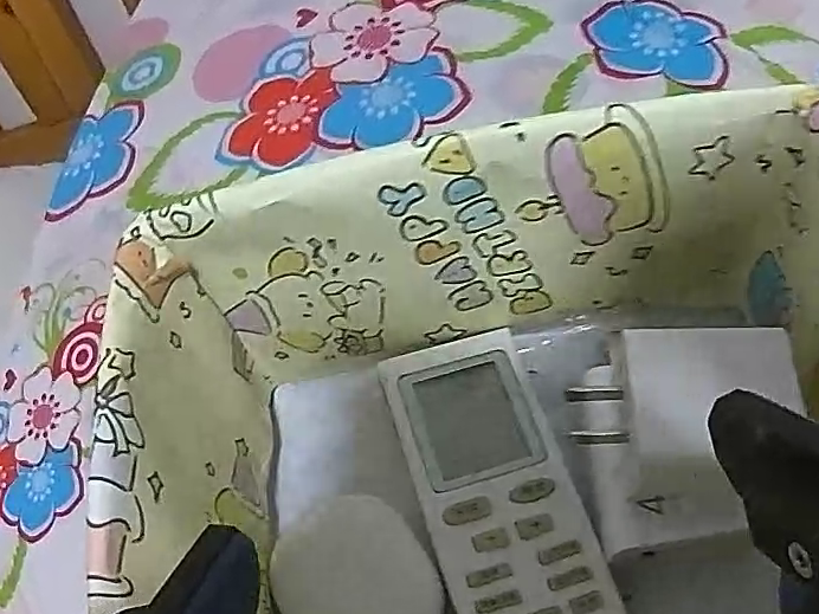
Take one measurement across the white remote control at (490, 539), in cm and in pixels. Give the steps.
True size ≈ 4.3 cm
Edges: (437, 559), (585, 506)
Apparent size = sqrt((585 - 437)^2 + (559 - 506)^2) = 157 px
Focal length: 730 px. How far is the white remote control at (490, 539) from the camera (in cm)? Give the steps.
Depth = focal length * true size / apparent size = 730 * 4.3 / 157 = 20.0 cm
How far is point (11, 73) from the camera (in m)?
0.561
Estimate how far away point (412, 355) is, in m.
0.225
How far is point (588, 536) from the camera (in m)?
0.194
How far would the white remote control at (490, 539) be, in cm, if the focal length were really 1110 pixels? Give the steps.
Depth = focal length * true size / apparent size = 1110 * 4.3 / 157 = 30.4 cm
